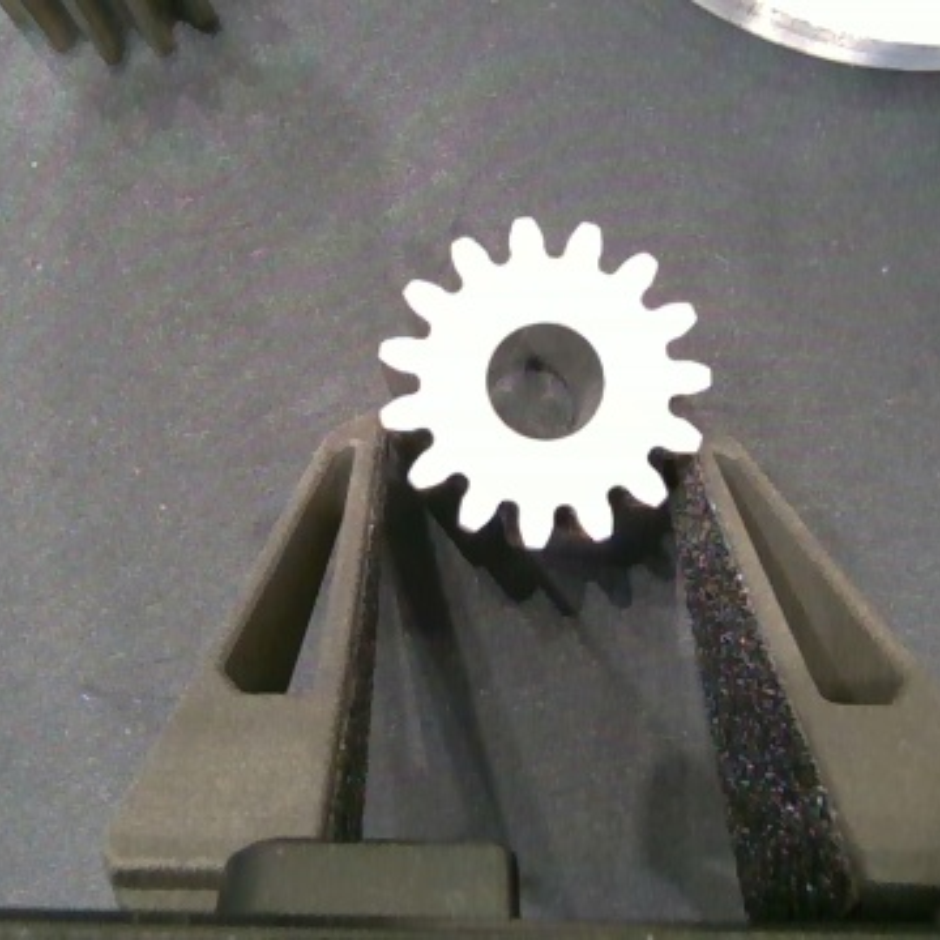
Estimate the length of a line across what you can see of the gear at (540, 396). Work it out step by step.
Physical size ~ 3.7 cm
Edges: (524, 541), (557, 255)
Size in pixels = sqrt((557 - 524)**2 + (541 - 255)**2) = 288 px
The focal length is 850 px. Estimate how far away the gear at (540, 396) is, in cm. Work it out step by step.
Depth = focal length * physical size / size in pixels = 850 * 3.7 / 288 = 10.9 cm
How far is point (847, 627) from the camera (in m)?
0.086
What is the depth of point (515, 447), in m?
0.106
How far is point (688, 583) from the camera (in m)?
0.113
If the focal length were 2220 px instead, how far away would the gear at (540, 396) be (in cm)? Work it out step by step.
Depth = focal length * physical size / size in pixels = 2220 * 3.7 / 288 = 28.5 cm
